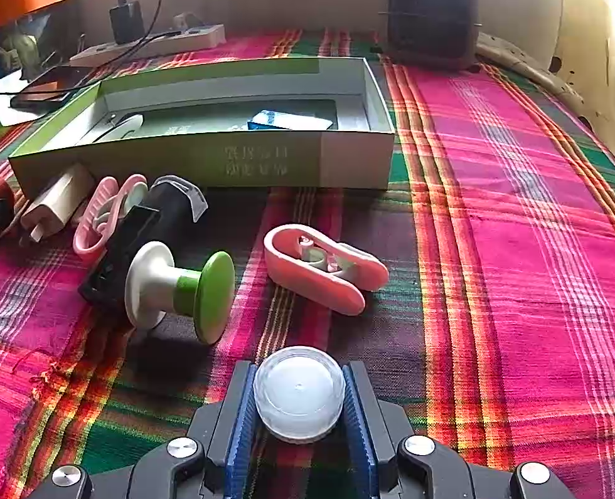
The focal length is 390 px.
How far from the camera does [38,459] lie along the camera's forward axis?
97 mm

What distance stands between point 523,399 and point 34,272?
0.763ft

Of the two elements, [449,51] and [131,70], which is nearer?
[449,51]

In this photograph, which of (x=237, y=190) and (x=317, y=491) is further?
(x=237, y=190)

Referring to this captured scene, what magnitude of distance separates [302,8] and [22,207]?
54.9 centimetres

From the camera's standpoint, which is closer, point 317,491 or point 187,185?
point 317,491

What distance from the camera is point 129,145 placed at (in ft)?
0.627

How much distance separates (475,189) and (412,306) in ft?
0.337

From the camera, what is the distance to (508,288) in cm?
15.6

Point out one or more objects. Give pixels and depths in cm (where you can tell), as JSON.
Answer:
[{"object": "small round clear jar", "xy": [299, 401]}, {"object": "green-and-white spool", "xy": [178, 291], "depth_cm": 12.5}, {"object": "dark fan", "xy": [433, 15], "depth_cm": 36.4}, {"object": "white charger", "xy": [55, 204], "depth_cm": 17.2}, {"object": "pink clip", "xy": [322, 267], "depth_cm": 14.9}, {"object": "box", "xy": [197, 163], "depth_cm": 20.1}]

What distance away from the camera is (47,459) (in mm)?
98

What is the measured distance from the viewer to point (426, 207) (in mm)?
198

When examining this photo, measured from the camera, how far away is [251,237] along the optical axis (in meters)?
0.182

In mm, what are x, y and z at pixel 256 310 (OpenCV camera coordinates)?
(-20, 24, 150)

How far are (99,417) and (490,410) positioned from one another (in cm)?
13.8

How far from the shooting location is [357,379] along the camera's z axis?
10.4 centimetres

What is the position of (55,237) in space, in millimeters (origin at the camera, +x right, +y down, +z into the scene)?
(-144, -9, 188)

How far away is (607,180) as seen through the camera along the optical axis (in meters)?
0.237
